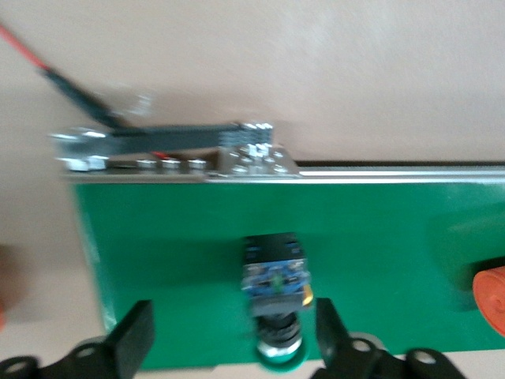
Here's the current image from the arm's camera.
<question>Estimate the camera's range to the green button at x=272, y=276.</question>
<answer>approx. 17.9 cm</answer>
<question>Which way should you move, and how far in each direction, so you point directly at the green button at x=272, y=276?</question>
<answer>2.1 cm right, 1.2 cm up</answer>
